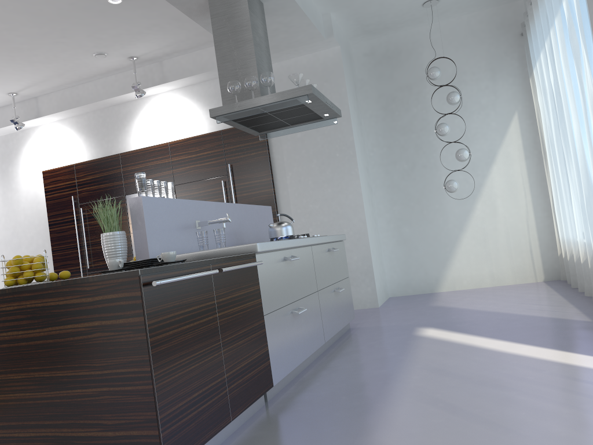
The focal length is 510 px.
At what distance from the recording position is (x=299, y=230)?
643cm

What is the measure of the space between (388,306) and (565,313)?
219 centimetres

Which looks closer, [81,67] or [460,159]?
[460,159]

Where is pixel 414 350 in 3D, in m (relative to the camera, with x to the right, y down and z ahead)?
(0.84, 0.92, 3.67)

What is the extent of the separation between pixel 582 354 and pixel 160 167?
556cm

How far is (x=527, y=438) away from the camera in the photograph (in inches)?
77.8

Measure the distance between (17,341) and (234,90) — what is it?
283 cm

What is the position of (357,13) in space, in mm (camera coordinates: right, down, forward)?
(720, -2491, 6110)

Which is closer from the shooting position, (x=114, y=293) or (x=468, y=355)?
(x=114, y=293)

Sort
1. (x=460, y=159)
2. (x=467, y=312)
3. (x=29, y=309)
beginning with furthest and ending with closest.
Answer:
1. (x=460, y=159)
2. (x=467, y=312)
3. (x=29, y=309)

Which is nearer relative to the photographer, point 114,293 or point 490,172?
point 114,293

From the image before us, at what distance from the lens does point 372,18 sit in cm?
632

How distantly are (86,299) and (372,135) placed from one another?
555 cm

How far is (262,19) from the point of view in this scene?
4.81m

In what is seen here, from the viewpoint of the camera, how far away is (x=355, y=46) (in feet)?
23.2

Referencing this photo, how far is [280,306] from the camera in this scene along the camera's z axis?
10.4 feet

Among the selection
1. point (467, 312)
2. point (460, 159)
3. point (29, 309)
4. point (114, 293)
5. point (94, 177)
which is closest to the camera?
point (114, 293)

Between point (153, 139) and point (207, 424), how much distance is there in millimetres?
5549

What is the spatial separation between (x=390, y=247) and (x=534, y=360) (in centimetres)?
396

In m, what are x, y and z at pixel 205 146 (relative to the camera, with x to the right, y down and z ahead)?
(-1.20, -1.00, 6.78)

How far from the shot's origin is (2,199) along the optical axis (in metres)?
7.97

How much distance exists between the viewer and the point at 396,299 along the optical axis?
21.6 feet

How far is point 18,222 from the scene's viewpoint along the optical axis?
25.8ft
